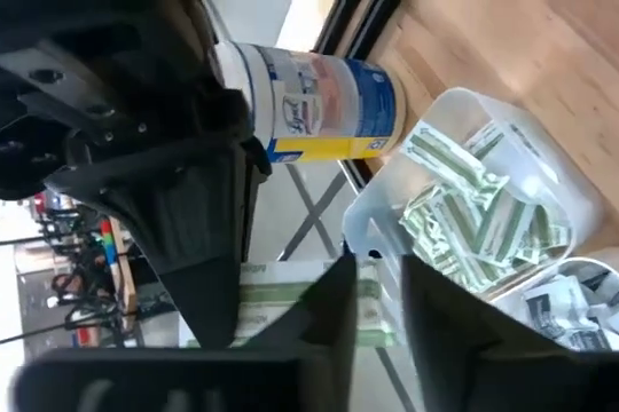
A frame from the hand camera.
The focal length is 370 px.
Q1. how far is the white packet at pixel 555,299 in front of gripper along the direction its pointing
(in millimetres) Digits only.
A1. 131

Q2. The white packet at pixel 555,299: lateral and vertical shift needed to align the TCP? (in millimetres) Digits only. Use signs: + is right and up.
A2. [135, -96]

